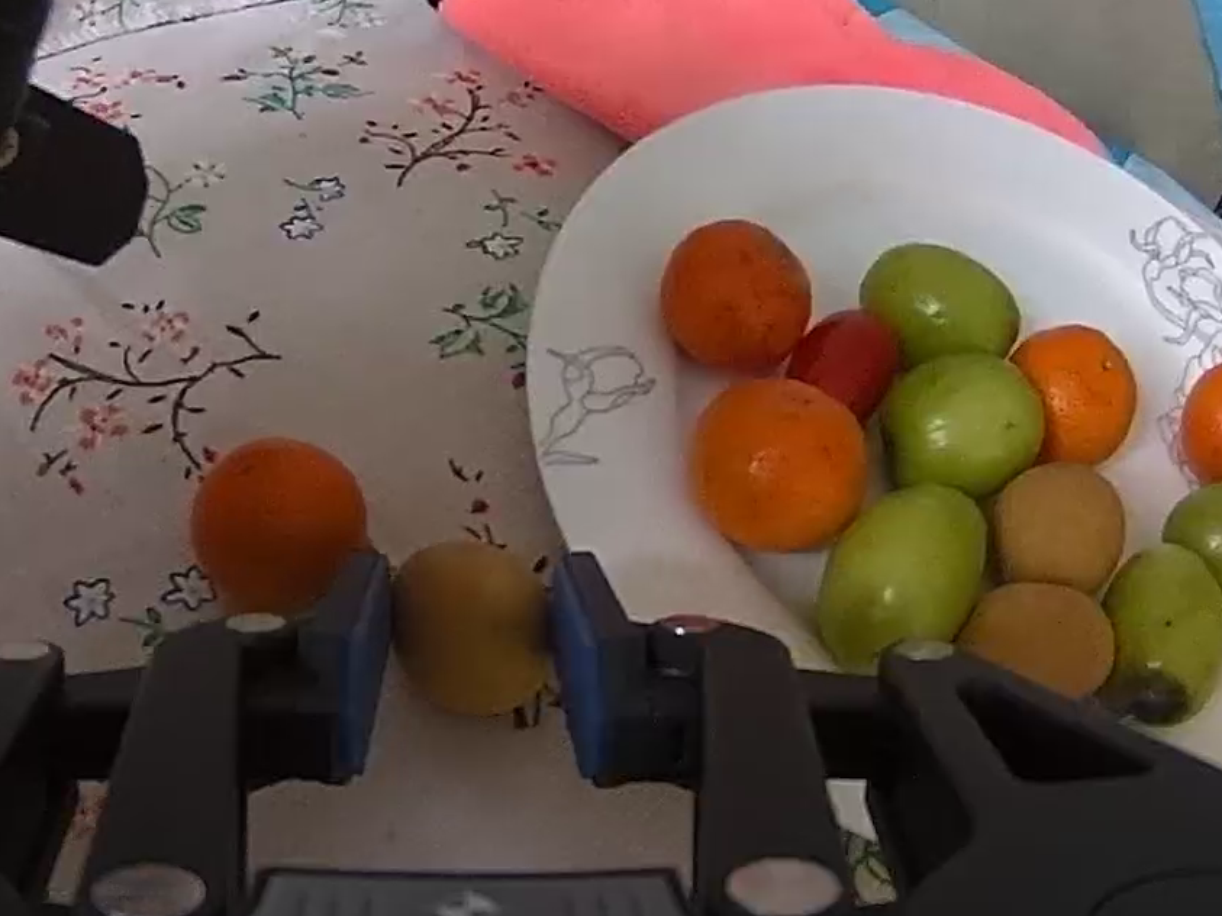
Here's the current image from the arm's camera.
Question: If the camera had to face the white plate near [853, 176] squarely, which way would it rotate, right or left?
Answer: Right

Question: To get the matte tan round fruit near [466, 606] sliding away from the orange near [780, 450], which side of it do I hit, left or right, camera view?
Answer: Right

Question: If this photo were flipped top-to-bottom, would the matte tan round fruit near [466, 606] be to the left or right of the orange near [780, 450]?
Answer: Left

